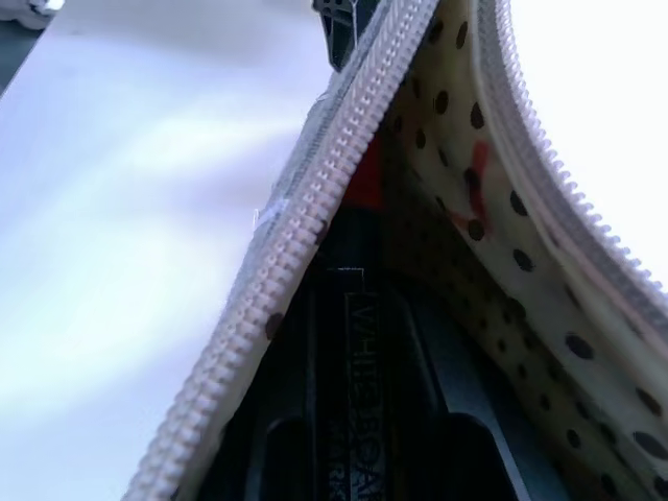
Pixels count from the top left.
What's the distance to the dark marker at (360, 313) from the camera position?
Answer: 7.8cm
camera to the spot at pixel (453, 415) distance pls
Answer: 5.6cm
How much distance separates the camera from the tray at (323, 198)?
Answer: I don't see any tray in this image.
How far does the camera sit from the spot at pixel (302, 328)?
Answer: 7.0cm
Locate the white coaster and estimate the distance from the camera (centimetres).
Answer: I can't spot any white coaster.
